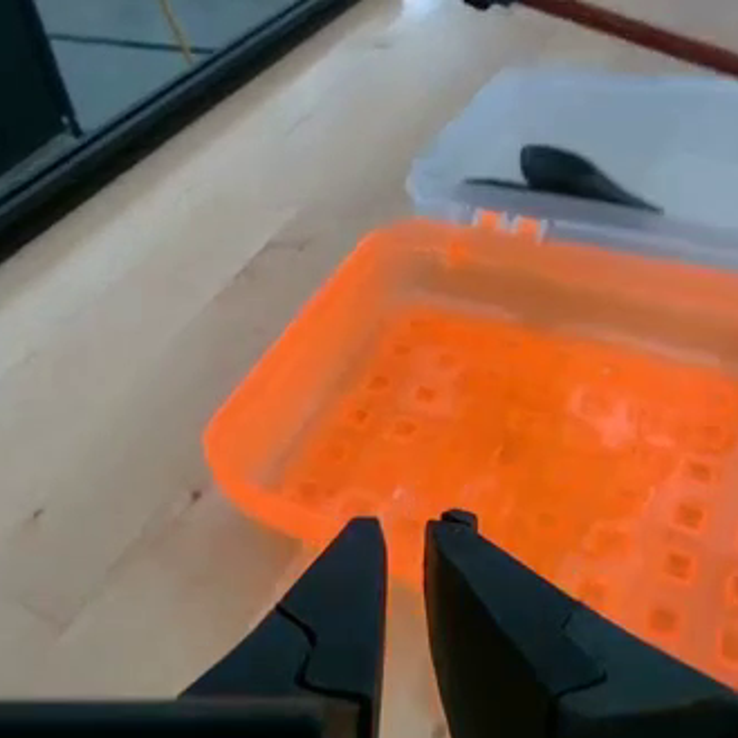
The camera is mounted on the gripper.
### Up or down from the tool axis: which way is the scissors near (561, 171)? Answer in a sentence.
In the gripper frame, the vertical direction toward the scissors near (561, 171) is up.

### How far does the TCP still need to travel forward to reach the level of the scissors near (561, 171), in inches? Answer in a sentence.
The scissors near (561, 171) lies ahead of the gripper tips, along the gripper axis, by 9.0 inches.

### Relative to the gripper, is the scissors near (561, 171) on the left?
No

